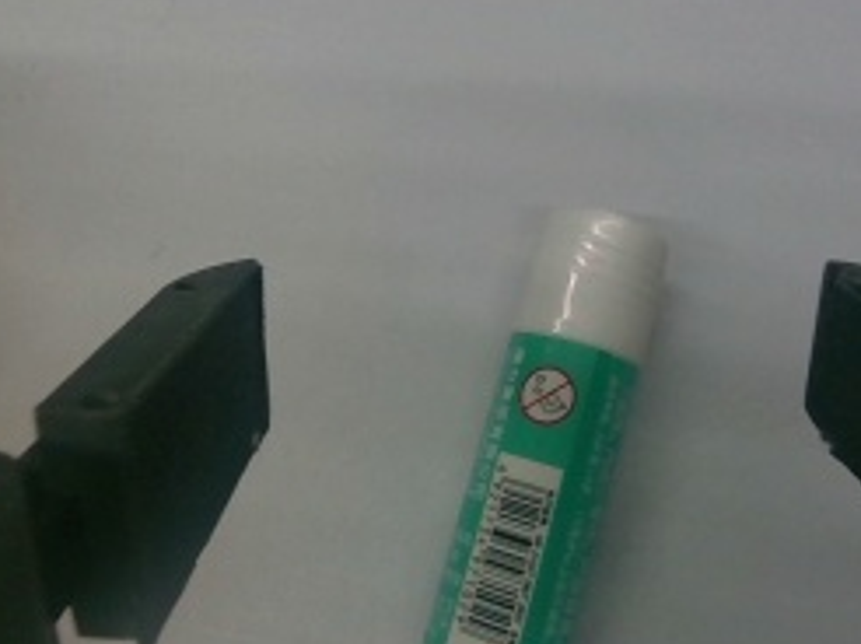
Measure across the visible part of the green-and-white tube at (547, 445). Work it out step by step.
Real span ≈ 2.2 cm
Opposite edges: (487, 429), (612, 464)
Span in pixels = sqrt((612 - 487)^2 + (464 - 429)^2) = 130 px
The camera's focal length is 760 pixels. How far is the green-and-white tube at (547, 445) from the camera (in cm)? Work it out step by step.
Distance from the camera = focal length * real span / span in pixels = 760 * 2.2 / 130 = 12.9 cm
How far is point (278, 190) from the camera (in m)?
0.178
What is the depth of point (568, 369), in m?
0.133
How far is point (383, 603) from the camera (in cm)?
14.7
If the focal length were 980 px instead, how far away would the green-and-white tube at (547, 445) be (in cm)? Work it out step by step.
Distance from the camera = focal length * real span / span in pixels = 980 * 2.2 / 130 = 16.6 cm
